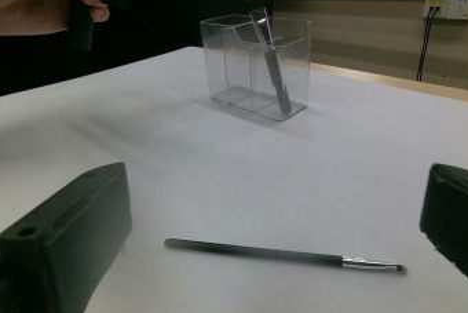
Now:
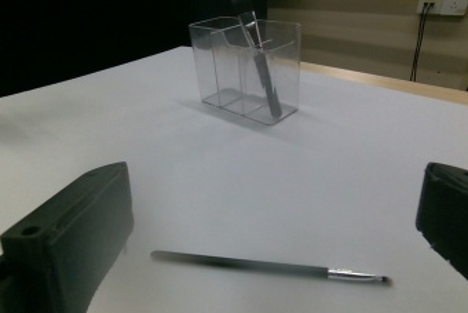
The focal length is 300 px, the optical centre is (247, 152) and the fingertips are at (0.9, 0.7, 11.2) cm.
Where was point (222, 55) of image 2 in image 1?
[232, 52]
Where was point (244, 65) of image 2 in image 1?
[254, 62]
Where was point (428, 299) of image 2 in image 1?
[444, 288]
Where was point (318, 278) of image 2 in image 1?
[333, 267]
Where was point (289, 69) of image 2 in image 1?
[299, 66]
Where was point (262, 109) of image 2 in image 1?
[271, 106]
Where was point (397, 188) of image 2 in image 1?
[406, 182]
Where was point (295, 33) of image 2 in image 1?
[305, 30]
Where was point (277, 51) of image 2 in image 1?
[288, 47]
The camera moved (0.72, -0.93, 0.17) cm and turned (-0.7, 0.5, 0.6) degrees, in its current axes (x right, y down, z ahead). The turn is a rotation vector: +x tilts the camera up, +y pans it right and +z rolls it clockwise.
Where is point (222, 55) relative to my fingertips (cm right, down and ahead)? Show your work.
In image 1: (232, 52)
Lens distortion: small
With the camera's turn undone = (232, 52) rotated by (0.7, -0.5, -0.6) degrees = (228, 48)
Parallax in y = 48 - 55 = -7 px, too small to triangulate
Estimated depth ≈ 34.0 cm
Right of the camera = (x - centre x) × depth / focal length = (222 - 247) × 34.0 / 300 = -2.8 cm
Down from the camera = (y - centre y) × depth / focal length = (55 - 152) × 34.0 / 300 = -11.0 cm
From the fingertips = (right, down, depth) - fingertips = (-2.8, -11.0, 34.0) - (0.9, 0.7, 11.2) = (-3.7, -11.7, 22.8) cm
Is that point where the fingertips would close? no
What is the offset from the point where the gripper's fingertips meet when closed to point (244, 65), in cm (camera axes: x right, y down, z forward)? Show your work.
In image 1: (254, 62)
Lens distortion: small
With the camera's turn undone = (254, 62) rotated by (0.7, -0.5, -0.6) degrees = (250, 58)
Parallax in y = 58 - 65 = -7 px, too small to triangulate
Estimated depth ≈ 32.2 cm
Right of the camera = (x - centre x) × depth / focal length = (244 - 247) × 32.2 / 300 = -0.3 cm
Down from the camera = (y - centre y) × depth / focal length = (65 - 152) × 32.2 / 300 = -9.3 cm
From the fingertips = (right, down, depth) - fingertips = (-0.3, -9.3, 32.2) - (0.9, 0.7, 11.2) = (-1.2, -10.0, 21.0) cm
Is that point where the fingertips would close? no
